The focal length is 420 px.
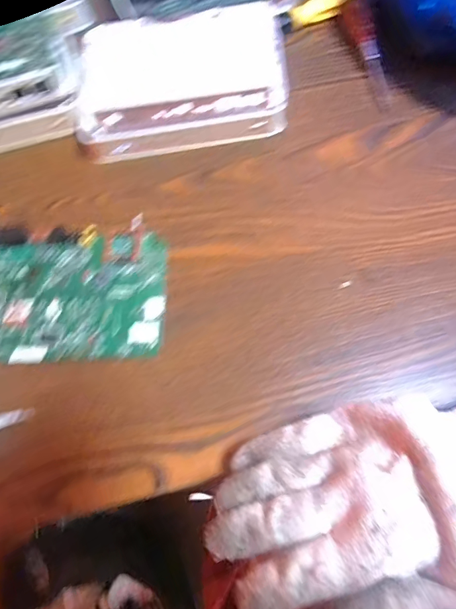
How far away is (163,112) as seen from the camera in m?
0.35

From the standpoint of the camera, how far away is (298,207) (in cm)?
34.9

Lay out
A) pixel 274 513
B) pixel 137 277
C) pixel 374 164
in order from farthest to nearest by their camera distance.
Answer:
pixel 374 164 > pixel 137 277 > pixel 274 513

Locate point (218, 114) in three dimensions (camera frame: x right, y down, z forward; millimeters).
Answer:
(-8, -163, 356)

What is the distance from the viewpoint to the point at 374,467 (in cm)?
20.5

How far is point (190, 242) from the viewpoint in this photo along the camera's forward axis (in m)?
0.34

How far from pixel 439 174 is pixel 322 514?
0.976 ft

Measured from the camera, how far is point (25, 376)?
11.83 inches

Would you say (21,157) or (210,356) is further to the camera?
(21,157)

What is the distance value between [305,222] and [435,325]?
0.13 metres

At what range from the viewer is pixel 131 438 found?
0.29 metres

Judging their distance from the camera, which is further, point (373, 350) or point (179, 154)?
point (179, 154)

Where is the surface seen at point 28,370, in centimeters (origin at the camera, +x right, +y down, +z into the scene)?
(-14.5, 4.8, 30.2)

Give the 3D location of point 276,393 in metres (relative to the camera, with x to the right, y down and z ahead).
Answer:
(0.034, 0.063, 0.294)

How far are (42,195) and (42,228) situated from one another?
3.4cm

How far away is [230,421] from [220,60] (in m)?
0.32

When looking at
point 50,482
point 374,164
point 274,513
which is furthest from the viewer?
point 374,164

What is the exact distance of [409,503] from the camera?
0.19m

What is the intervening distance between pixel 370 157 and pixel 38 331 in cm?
31.5

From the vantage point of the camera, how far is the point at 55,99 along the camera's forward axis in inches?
14.67

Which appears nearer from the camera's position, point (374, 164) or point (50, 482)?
point (50, 482)

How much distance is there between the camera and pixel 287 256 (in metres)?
0.33

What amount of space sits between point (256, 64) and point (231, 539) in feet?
1.24
